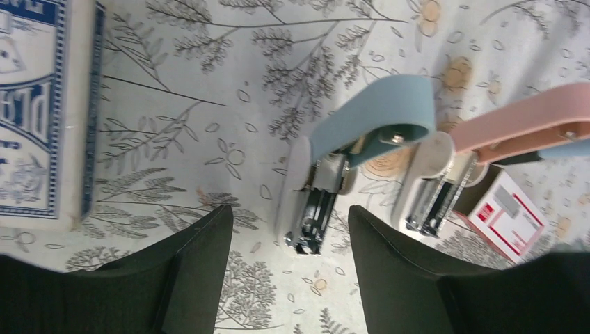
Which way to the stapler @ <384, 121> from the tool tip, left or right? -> Going by the photo, right.
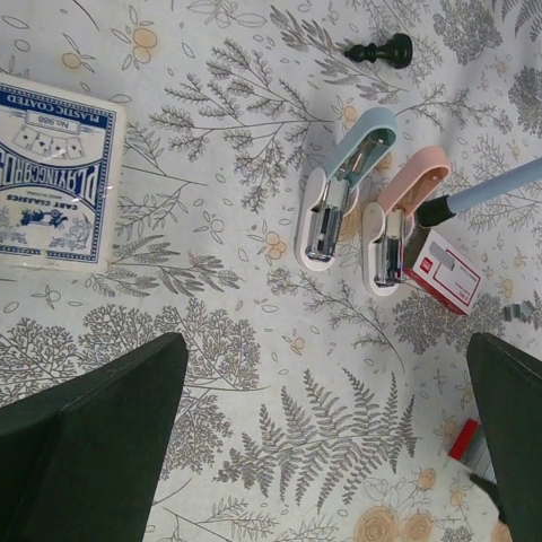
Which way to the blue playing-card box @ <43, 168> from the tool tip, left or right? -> Going by the photo, left.
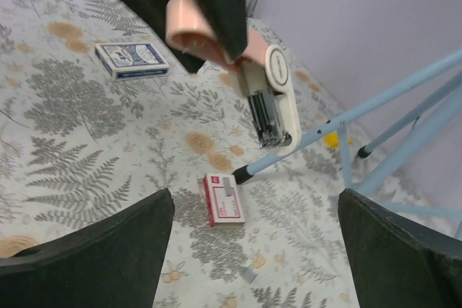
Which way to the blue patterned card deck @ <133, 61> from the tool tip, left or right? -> Going by the photo, left.
